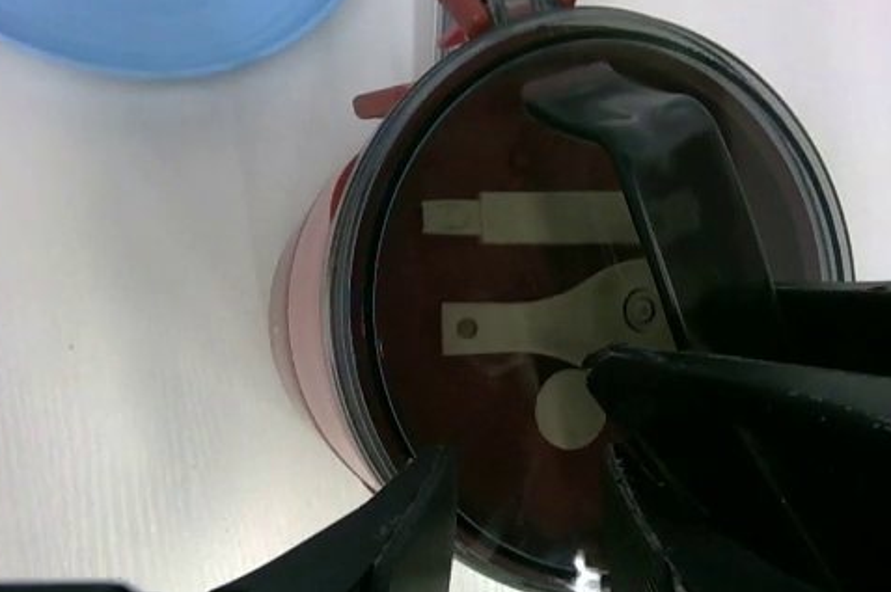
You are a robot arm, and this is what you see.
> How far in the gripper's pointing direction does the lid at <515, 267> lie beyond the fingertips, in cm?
Approximately 4.7 cm.
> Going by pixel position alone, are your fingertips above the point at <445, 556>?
Yes.
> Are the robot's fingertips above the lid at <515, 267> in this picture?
No.
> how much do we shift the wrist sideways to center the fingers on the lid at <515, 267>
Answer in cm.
Left 0.2 cm.
